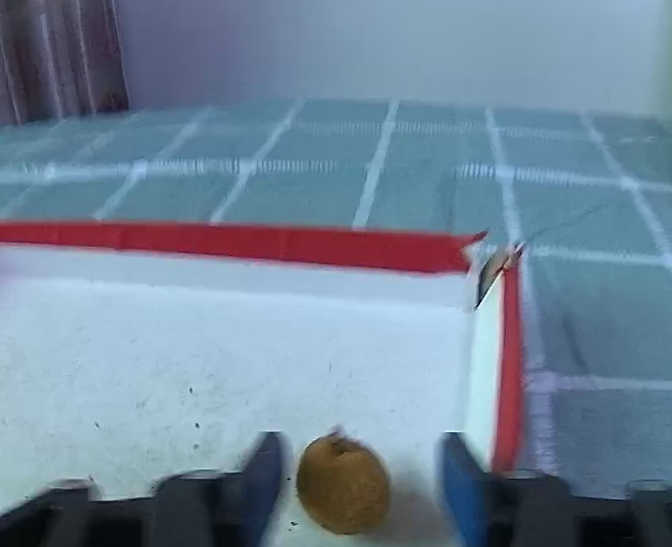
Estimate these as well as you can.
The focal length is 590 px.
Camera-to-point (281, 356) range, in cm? 24.4 cm
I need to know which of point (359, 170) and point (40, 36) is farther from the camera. Point (40, 36)
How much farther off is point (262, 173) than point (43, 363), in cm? 16.8 cm
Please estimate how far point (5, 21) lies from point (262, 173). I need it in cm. 94.5 cm
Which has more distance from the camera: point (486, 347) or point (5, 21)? Point (5, 21)
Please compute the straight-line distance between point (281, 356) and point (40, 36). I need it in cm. 117.7 cm
